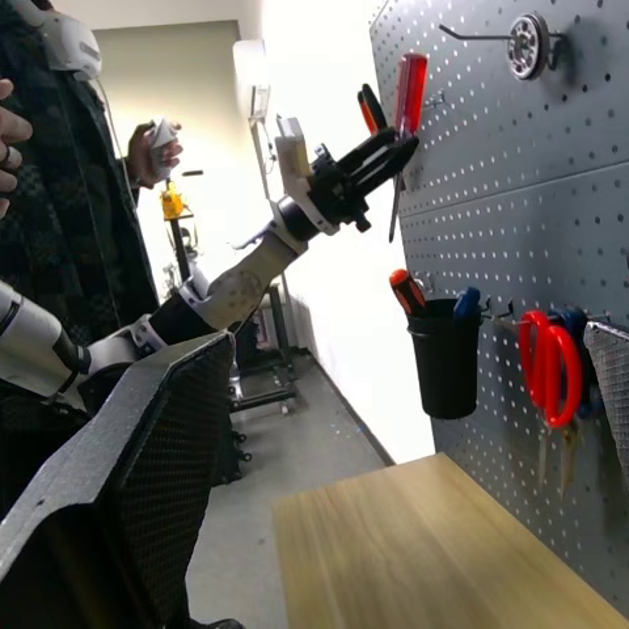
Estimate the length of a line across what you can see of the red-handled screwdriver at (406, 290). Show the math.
Real size ≈ 5.2 cm
Endpoints: (395, 271), (421, 316)
Size in pixels = √((421 − 395)² + (316 − 271)²) = 52 px
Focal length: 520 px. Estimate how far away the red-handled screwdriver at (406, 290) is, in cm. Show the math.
Distance = focal length × real size / size in pixels = 520 × 5.2 / 52 = 52.0 cm
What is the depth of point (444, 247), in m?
0.655
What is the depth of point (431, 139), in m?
0.635
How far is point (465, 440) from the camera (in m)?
0.738
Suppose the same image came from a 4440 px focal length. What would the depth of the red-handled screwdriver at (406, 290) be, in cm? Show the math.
Distance = focal length × real size / size in pixels = 4440 × 5.2 / 52 = 444.0 cm
